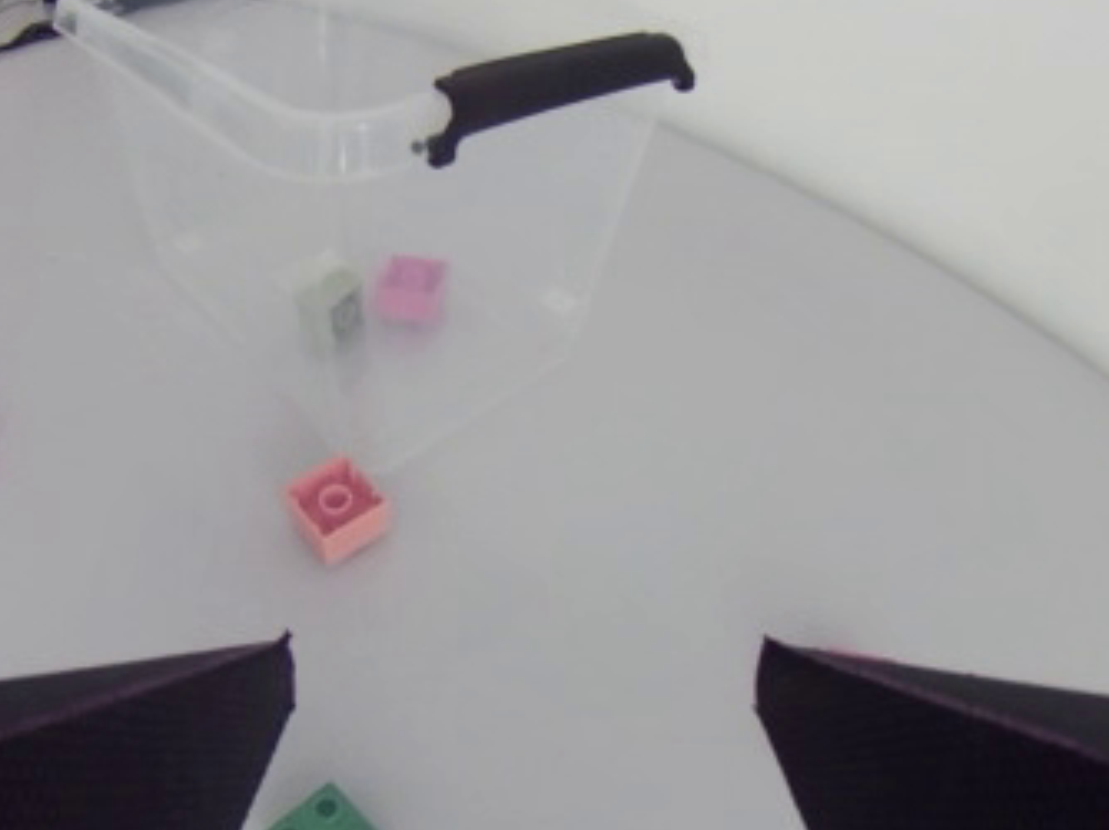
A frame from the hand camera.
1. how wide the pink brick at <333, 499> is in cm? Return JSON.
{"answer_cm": 3.4}
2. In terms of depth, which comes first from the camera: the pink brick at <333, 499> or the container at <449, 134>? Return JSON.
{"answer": "container"}
